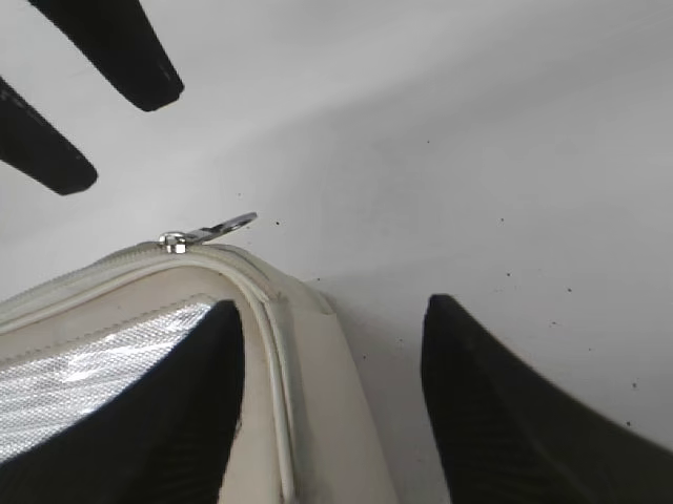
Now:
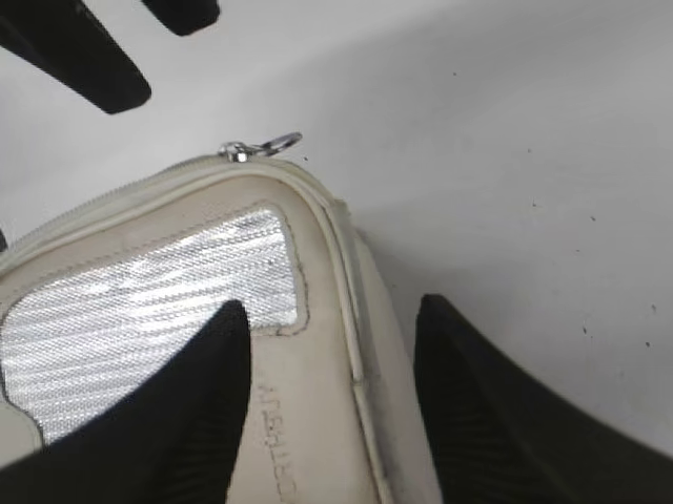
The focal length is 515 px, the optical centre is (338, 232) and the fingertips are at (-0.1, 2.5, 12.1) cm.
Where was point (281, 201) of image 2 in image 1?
[219, 294]
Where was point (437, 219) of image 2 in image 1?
[409, 288]
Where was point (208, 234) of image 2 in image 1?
[144, 328]
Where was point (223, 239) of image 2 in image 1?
[159, 334]
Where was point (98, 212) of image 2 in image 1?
[32, 303]
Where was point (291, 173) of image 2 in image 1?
[231, 266]
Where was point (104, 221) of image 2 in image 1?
[36, 313]
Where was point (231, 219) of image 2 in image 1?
[168, 313]
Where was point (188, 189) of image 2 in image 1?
[123, 281]
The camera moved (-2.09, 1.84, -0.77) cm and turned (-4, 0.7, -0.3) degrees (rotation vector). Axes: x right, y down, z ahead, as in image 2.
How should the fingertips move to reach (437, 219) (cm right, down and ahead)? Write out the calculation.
Match in image 1: (409, 288)
Lens distortion: small
Corrected for the turn = (409, 288) rotated by (4, -0.7, 0.3) degrees = (402, 252)
Parallax in x = 402 − 437 = -35 px
Pixels from centre = 402 − 338 = 64 px
Depth = (focal length × move right − pixels from centre × move ahead) ÷ parallax = (515 × (-2.09) − 64 × (-0.77)) ÷ (-35) = (-1076.35 − (-49.28)) ÷ (-35) = -1027.07 ÷ (-35) = 29.3 cm
Right of the camera = (x − centre x) × depth ÷ focal length = (437 − 338) × 29.3 ÷ 515 = 5.6 cm
Down from the camera = (y − centre y) × depth ÷ focal length = (219 − 232) × 29.3 ÷ 515 = -0.7 cm
Offset = (right, down, depth) − fingertips = (5.6, -0.7, 29.3) − (-0.1, 2.5, 12.1) = (5.7, -3.2, 17.2) cm
Is that point where the fingertips would close? no
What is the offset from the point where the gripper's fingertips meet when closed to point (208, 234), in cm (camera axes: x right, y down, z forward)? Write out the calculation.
Match in image 1: (144, 328)
Lens distortion: small
Corrected for the turn = (144, 328) rotated by (4, -0.7, 0.3) degrees = (138, 291)
Parallax in x = 138 − 208 = -70 px
Pixels from centre = 138 − 338 = -200 px
Depth = (focal length × move right − pixels from centre × move ahead) ÷ parallax = (515 × (-2.09) − (-200) × (-0.77)) ÷ (-70) = (-1076.35 − 154) ÷ (-70) = -1230.35 ÷ (-70) = 17.6 cm
Right of the camera = (x − centre x) × depth ÷ focal length = (208 − 338) × 17.6 ÷ 515 = -4.4 cm
Down from the camera = (y − centre y) × depth ÷ focal length = (234 − 232) × 17.6 ÷ 515 = 0.1 cm
Offset = (right, down, depth) − fingertips = (-4.4, 0.1, 17.6) − (-0.1, 2.5, 12.1) = (-4.3, -2.4, 5.5) cm
Is that point where the fingertips would close? no
